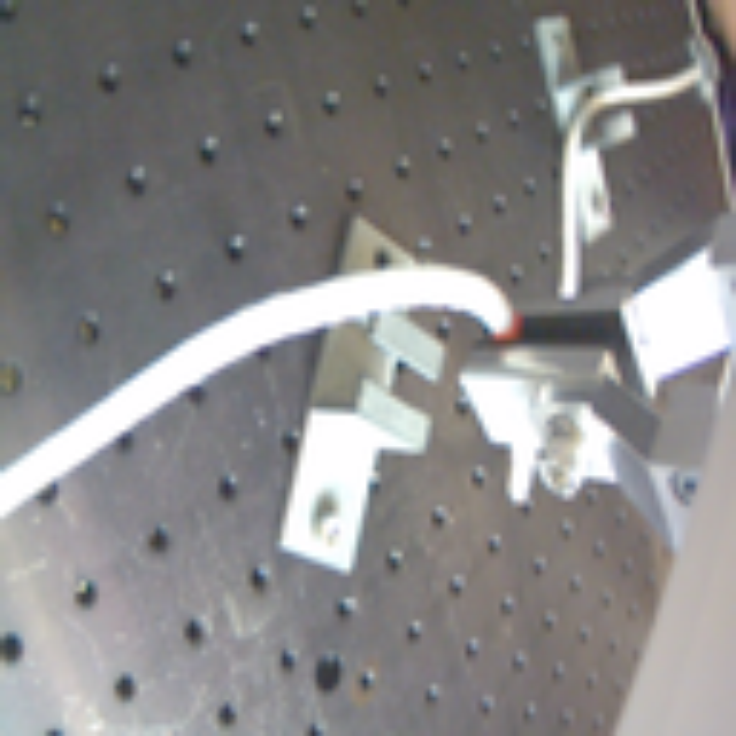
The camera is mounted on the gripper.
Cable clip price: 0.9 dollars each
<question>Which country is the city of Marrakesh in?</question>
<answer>Morocco</answer>
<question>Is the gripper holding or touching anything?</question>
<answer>I can't tell for sure from this view whether the gripper is holding or touching anything.</answer>
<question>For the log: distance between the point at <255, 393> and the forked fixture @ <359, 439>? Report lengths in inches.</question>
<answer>1.5 inches</answer>
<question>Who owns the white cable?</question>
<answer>The photo can't tell me that.</answer>
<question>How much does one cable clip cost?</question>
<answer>0.9 dollars</answer>
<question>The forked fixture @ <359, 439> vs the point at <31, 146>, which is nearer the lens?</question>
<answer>the point at <31, 146></answer>
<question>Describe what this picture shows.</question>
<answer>A thick white cable runs over a dark metal surface dotted with holes, with metal brackets fixed to it.</answer>
